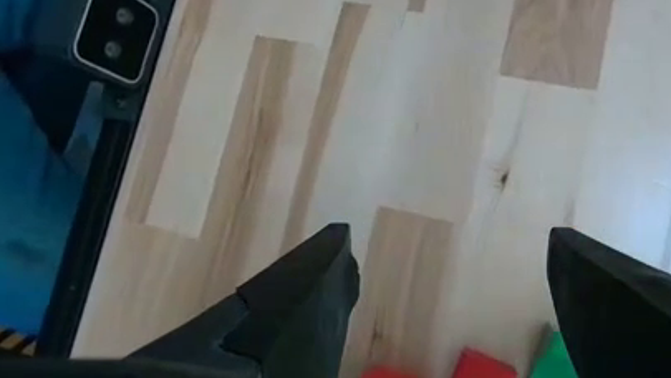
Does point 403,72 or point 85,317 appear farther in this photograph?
point 85,317

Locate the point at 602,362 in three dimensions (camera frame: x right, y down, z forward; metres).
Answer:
(0.041, 0.027, 0.079)

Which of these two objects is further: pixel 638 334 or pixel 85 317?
pixel 85 317

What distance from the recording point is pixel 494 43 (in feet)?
0.820

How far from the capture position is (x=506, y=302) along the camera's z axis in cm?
23.6

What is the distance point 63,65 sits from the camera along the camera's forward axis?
26.3 centimetres

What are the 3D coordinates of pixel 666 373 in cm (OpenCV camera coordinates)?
(4.1, 2.3, 6.3)

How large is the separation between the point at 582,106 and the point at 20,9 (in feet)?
2.156

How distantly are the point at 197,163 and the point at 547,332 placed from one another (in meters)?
0.192

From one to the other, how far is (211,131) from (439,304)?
0.147 metres

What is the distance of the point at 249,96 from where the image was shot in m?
0.286

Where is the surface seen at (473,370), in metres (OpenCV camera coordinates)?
(0.059, 0.077, 0.226)

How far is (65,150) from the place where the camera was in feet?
2.296

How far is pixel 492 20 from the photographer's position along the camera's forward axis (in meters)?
0.251

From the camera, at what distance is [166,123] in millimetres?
299

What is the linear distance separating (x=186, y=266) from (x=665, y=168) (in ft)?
0.772

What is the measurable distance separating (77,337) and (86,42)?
5.97 inches

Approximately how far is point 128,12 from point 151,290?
141mm

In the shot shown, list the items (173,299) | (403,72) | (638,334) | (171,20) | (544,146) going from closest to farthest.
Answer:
(638,334)
(544,146)
(403,72)
(173,299)
(171,20)

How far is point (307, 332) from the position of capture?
74 millimetres

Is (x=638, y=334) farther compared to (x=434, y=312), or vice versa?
(x=434, y=312)

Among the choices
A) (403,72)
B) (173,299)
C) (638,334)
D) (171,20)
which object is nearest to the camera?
(638,334)

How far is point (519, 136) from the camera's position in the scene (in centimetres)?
24.2
